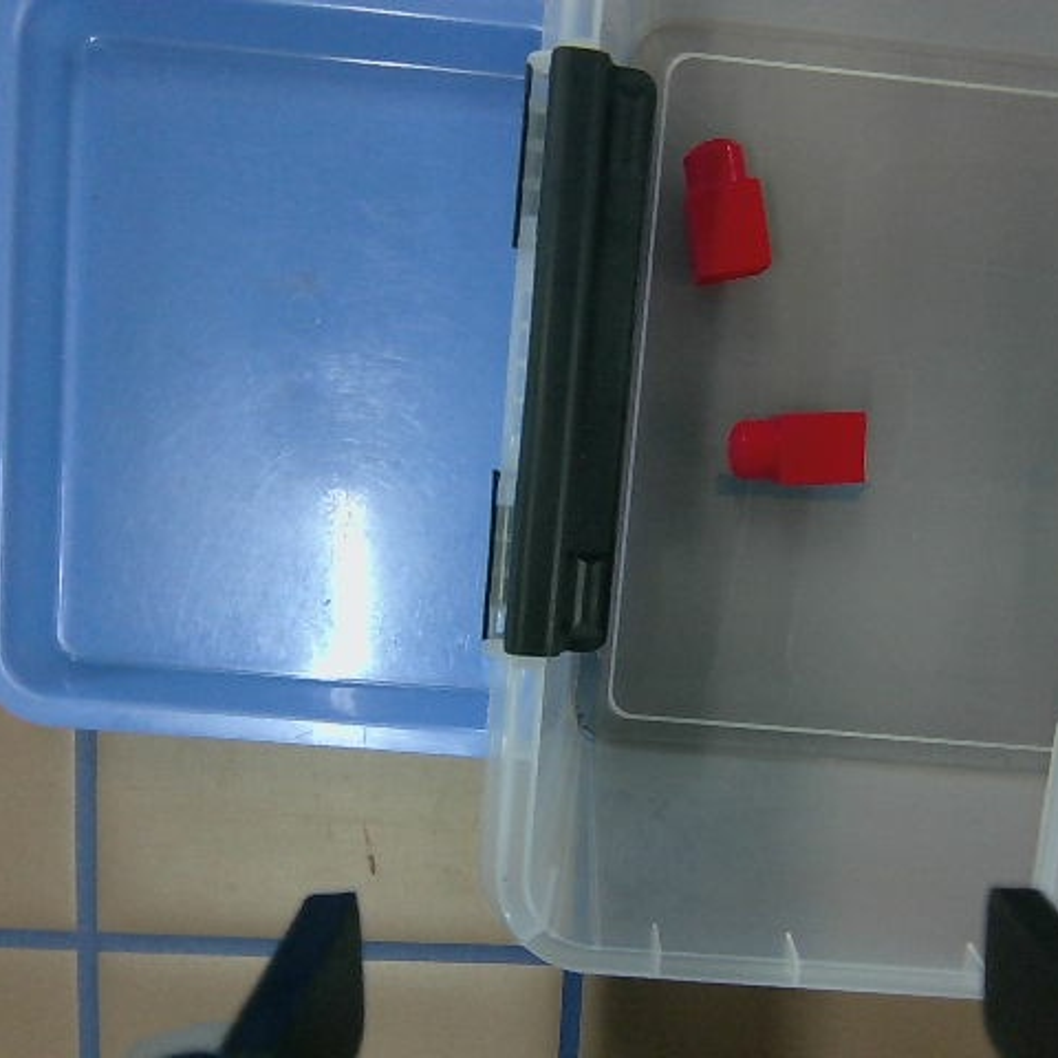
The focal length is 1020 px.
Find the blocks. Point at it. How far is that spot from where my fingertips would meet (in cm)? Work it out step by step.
Where the fingertips would meet: at (679, 899), depth ≈ 16.0 cm
Blocks: at (801, 450), depth ≈ 44.0 cm
Forward = object depth − fingertip depth = 44.0 − 16.0 = 28.0 cm
Right of the fingertips ≈ 7.3 cm
Down from the fingertips ≈ -9.2 cm
Distance = √(forward² + right² + down²) = √(28.0² + 7.3² + (-9.2)²) = 30.4 cm
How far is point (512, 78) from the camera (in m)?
0.453
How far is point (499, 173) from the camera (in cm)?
45.8
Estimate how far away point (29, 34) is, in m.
0.428
